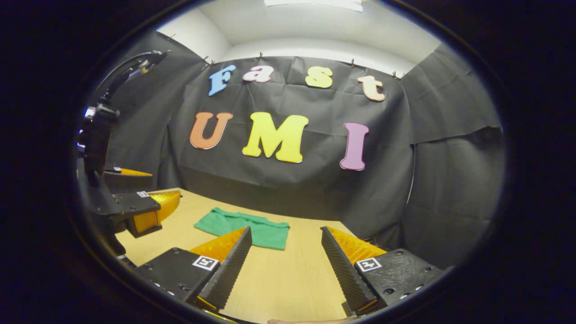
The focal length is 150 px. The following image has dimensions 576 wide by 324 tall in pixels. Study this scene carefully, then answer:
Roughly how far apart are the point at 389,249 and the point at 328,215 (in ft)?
1.755

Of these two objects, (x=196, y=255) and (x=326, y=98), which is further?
(x=326, y=98)

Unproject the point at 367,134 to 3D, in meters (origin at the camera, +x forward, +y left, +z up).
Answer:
(0.749, -0.470, 0.215)

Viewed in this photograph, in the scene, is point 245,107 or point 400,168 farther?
point 245,107

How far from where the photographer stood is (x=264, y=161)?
80.2cm

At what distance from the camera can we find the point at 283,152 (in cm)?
80.2

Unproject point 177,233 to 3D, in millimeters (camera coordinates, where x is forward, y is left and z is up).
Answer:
(342, 407, -279)

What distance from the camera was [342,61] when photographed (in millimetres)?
839

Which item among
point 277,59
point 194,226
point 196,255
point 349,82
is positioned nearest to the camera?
point 196,255

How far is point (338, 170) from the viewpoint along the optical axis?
765 mm

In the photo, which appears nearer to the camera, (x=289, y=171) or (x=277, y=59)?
(x=289, y=171)

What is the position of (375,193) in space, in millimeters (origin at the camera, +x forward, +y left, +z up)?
(735, -512, -187)

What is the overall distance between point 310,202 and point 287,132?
481 mm

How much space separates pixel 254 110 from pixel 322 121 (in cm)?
44.2

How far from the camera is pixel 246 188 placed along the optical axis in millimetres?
797

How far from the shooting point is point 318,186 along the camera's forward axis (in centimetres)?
78.3

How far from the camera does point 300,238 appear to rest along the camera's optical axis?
0.543 m

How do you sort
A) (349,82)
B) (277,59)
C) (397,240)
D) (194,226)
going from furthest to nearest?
1. (277,59)
2. (349,82)
3. (397,240)
4. (194,226)

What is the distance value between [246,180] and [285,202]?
0.270m

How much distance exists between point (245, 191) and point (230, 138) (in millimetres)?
379

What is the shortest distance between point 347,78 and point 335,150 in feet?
2.231

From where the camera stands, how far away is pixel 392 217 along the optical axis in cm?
66.4

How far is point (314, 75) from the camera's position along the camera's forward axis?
85.9 centimetres
